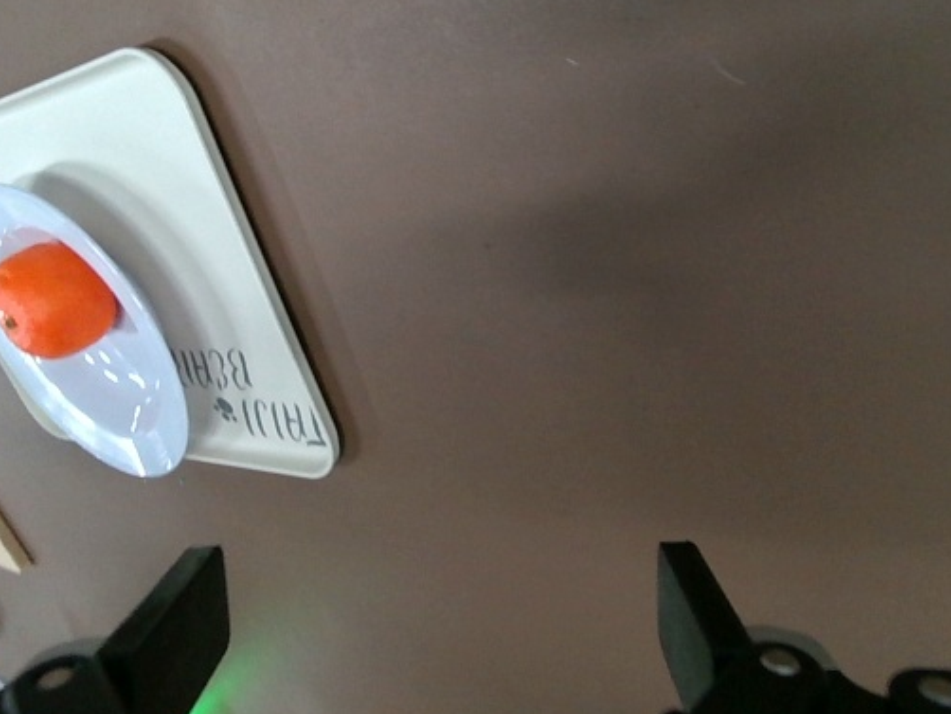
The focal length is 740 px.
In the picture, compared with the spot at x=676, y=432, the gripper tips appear lower.
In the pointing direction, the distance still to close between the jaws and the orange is 29.2 cm.
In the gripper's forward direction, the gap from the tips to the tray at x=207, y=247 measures 26.7 cm.
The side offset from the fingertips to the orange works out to 26.0 cm to the left.
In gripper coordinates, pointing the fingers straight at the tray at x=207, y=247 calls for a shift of 15.2 cm to the left and 5.2 cm up.
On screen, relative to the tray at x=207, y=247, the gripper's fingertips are lower.
